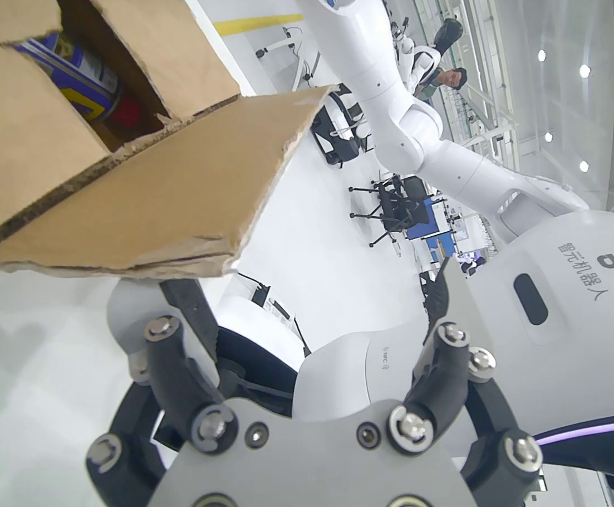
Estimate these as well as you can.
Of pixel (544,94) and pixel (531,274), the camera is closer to pixel (531,274).
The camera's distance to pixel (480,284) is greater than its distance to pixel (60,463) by 0.145 metres.
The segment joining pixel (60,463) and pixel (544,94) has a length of 8.300 metres.
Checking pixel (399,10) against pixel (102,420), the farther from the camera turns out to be pixel (399,10).
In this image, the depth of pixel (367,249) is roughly 3.246 metres.
